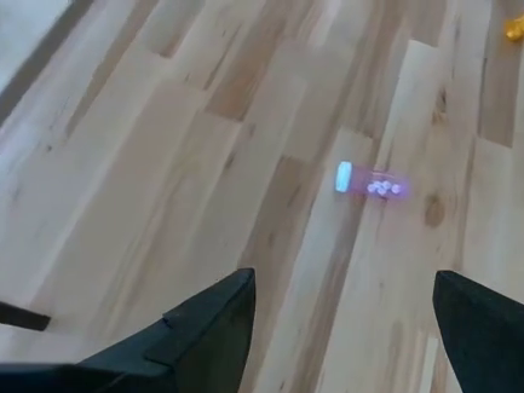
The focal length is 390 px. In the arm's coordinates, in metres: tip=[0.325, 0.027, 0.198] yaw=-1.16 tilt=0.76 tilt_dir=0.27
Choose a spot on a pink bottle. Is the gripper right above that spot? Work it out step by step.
Pink bottle: pixel (358, 180)
Spot straight below the gripper: (295, 350)
Offset right in the picture: about 0.056 m
Offset up in the picture: about 0.150 m
Picture right, in the arm's axes = (cos(yaw), sin(yaw)) = (cos(-1.16), sin(-1.16)) = (0.399, -0.917)
Picture up, in the arm's axes = (-sin(yaw), cos(yaw)) = (0.917, 0.399)
Move = offset right * picture right + offset up * picture up = 0.056 * (0.399, -0.917) + 0.150 * (0.917, 0.399) = (0.160, 0.008) m
New position = tip + move = (0.325, 0.027) + (0.160, 0.008) = (0.485, 0.035) m
Length of the move = sqrt(0.160^2 + 0.008^2) = 0.160 m
Lined up (within 0.02 m)? 0.160 >= 0.02, so no
